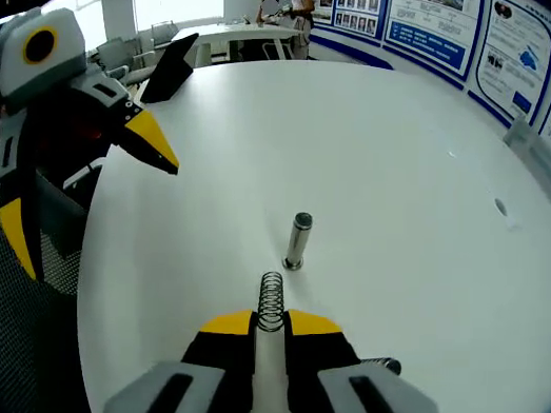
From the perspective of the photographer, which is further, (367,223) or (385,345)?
(367,223)

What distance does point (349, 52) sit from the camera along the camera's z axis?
8.157 ft

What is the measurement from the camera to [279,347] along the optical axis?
0.130 metres

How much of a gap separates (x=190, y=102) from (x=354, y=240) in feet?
1.192

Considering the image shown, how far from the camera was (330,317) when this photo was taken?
0.145m

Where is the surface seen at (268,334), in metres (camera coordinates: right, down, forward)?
(-0.005, 0.088, 0.135)

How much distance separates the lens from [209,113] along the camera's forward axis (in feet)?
1.079

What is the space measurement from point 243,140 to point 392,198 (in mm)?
196

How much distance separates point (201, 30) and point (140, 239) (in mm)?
2739

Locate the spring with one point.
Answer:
(270, 301)

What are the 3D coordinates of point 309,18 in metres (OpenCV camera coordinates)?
(0.372, -2.011, 1.725)

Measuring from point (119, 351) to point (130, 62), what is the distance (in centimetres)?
276.0

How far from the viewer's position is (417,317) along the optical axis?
141mm

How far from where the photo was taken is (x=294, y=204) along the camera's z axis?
212 mm

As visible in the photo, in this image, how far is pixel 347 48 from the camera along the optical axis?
8.210 feet

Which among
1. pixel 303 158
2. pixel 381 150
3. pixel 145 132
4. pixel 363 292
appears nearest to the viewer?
pixel 145 132

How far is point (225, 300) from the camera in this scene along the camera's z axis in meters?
0.149

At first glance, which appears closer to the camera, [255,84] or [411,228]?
[411,228]
